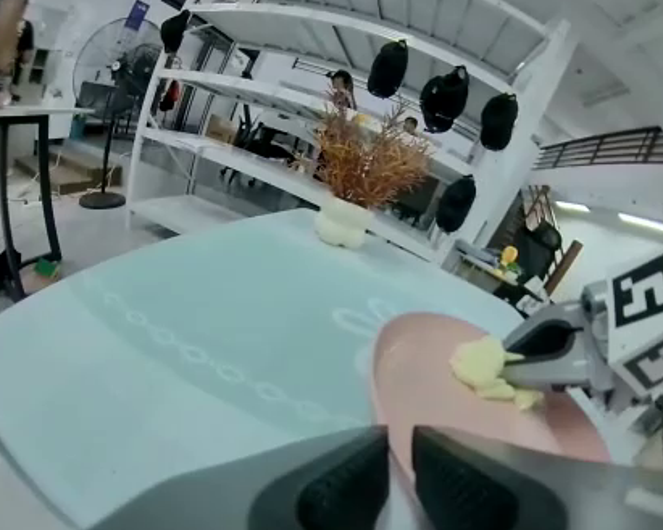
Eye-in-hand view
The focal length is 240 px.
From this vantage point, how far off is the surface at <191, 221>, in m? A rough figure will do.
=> 1.5 m
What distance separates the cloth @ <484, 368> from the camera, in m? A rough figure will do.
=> 0.2 m
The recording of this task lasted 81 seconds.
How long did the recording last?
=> 81 seconds.
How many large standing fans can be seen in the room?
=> There is one large standing fan.
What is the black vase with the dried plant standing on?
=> The vase isn't black but creamy white, and it stands on the light blue table.
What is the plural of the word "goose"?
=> The plural of "goose" is "geese".
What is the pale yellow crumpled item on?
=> On the pink plate.
